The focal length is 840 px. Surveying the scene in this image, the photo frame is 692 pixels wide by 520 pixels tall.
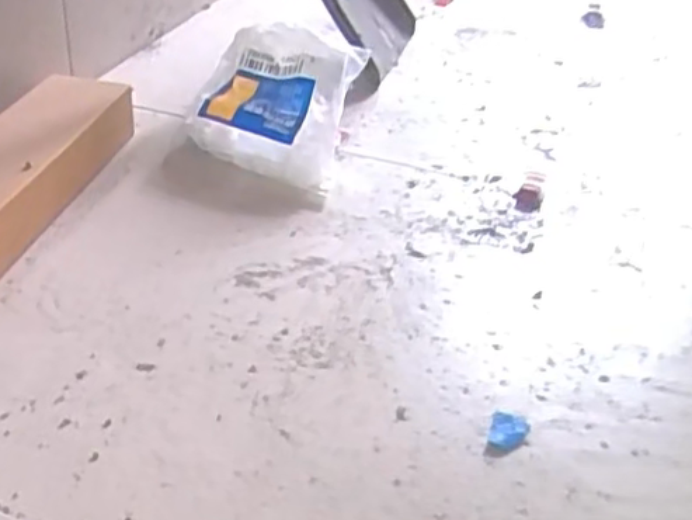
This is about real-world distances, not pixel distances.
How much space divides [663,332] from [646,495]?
0.640ft

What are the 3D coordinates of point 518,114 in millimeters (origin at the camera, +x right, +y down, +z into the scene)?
(215, -185, 1115)

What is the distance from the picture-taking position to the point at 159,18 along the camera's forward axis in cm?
119.9

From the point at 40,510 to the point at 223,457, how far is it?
13.4cm

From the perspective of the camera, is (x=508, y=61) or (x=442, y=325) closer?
(x=442, y=325)

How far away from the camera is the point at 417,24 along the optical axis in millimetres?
1367

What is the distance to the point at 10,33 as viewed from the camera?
94.1 centimetres

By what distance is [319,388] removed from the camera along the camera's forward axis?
67.2 centimetres

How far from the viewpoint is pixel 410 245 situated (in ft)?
2.794

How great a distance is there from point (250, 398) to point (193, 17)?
2.823 ft

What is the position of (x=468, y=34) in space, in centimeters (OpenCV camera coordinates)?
(18.9, -35.7, 137.2)

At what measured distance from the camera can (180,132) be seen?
94.8 cm

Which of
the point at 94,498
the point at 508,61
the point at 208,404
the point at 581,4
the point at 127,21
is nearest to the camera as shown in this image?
the point at 94,498

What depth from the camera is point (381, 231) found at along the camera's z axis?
0.872m

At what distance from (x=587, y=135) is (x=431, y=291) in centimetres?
41.5

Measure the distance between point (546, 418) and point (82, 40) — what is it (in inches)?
31.58

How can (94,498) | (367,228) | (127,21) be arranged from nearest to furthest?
(94,498), (367,228), (127,21)

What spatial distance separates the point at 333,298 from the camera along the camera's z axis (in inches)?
30.43

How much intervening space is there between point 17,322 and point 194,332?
0.157m

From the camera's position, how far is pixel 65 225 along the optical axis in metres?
0.838

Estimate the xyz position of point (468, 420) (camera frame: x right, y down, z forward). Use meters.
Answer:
(0.090, 0.122, 0.665)

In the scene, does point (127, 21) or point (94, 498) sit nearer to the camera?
point (94, 498)

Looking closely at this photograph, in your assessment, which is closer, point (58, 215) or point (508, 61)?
point (58, 215)
